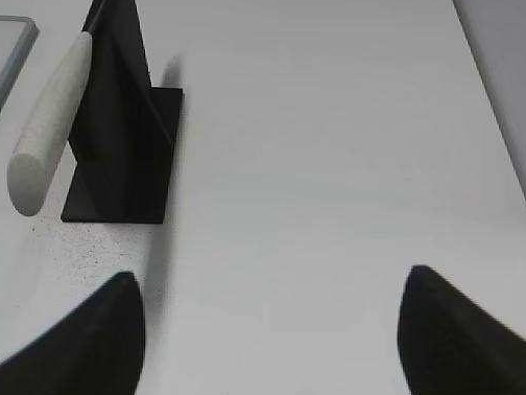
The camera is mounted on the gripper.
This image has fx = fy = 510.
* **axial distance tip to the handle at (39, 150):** 14.4 cm
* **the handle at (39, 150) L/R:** left
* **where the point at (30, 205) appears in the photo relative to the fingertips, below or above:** above
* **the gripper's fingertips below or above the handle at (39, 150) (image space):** below
